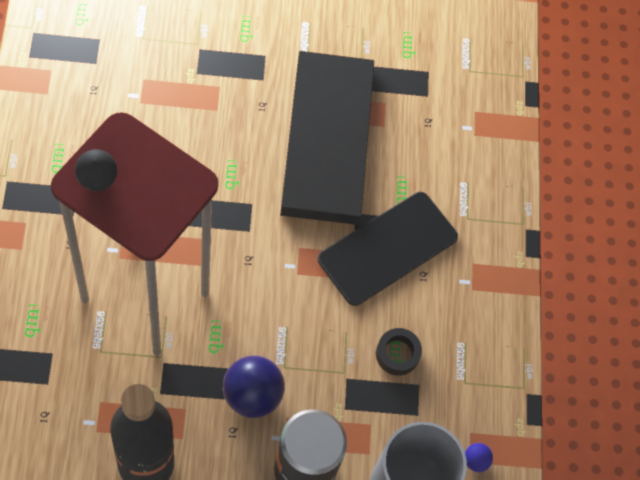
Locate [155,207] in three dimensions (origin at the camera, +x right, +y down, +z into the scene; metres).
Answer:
(-0.150, -0.030, 1.198)

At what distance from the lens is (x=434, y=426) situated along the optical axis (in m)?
1.324

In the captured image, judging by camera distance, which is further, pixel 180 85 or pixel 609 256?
pixel 609 256

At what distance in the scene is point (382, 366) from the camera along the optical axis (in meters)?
1.452

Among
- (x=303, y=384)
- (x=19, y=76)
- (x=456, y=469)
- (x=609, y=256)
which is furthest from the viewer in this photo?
(x=609, y=256)

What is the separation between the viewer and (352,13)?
64.68 inches

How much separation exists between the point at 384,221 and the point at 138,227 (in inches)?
16.16

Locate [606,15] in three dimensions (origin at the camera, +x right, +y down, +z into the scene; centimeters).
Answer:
(56.9, -44.6, 260.2)

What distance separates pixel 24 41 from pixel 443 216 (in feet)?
1.796

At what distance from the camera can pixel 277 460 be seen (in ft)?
4.411

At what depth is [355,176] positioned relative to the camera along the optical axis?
1524 millimetres

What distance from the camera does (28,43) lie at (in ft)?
5.197

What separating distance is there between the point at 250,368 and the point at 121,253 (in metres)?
0.222

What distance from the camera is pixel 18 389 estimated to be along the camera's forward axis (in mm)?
1411

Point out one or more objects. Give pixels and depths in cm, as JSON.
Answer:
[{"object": "phone", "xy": [387, 248], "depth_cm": 150.8}]

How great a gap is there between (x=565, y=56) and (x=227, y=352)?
4.392 ft

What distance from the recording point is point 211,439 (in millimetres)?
1408

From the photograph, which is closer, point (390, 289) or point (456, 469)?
point (456, 469)
